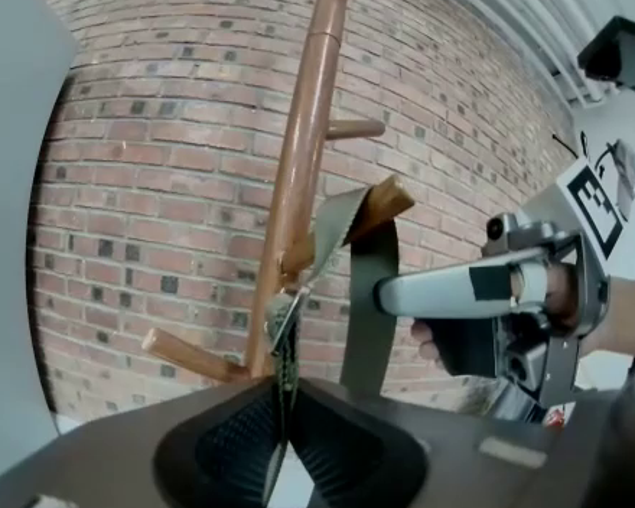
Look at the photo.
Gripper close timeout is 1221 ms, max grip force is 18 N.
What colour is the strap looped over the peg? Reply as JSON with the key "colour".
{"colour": "grey-green"}

Find the distance between point <341, 299> and the low peg near <387, 202>.
Best guess: 46.1cm.

Say the depth of point <240, 285>.
About 47.0cm.

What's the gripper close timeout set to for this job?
The gripper close timeout is 1221 ms.

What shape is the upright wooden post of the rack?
A long round pole

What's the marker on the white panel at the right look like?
It's a black-and-white square pattern, like a fiducial tag.

